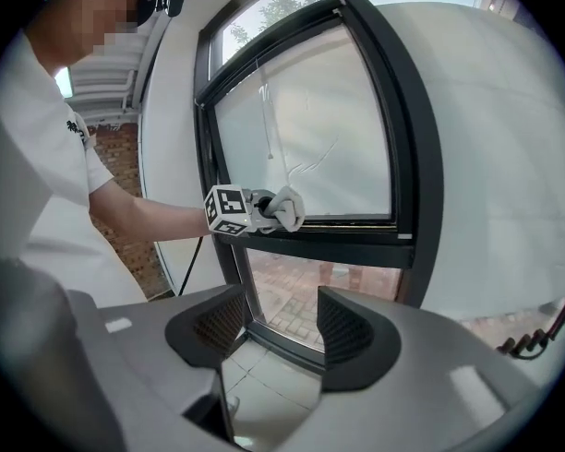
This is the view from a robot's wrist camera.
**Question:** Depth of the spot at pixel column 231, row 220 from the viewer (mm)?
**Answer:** 228

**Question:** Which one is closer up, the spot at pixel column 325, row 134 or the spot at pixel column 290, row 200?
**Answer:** spot at pixel column 290, row 200

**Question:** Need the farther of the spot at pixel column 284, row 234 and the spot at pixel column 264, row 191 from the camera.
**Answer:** spot at pixel column 284, row 234

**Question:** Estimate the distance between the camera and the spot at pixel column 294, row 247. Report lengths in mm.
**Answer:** 459

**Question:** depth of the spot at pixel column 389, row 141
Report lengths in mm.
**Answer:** 289

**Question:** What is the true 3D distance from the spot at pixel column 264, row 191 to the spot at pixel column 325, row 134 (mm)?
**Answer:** 301

